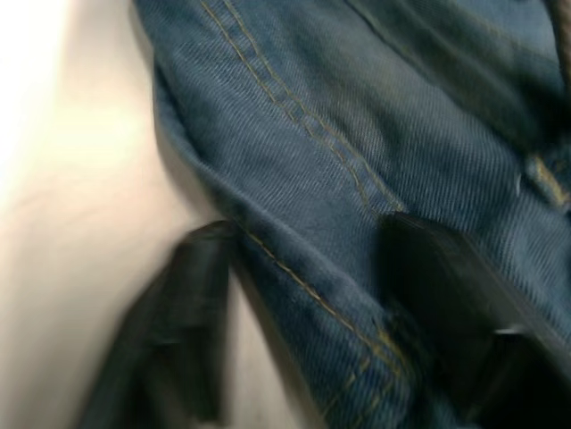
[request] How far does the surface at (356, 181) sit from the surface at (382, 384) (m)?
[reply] Roughly 0.056 m.
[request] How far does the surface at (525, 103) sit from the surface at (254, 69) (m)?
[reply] Roughly 0.087 m.
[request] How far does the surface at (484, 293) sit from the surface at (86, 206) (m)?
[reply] Roughly 0.102 m.
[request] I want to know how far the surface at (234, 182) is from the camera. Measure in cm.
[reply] Roughly 9.9 cm.
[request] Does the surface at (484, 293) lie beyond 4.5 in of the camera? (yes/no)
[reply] No.
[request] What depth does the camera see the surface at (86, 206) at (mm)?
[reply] Roughly 100 mm.
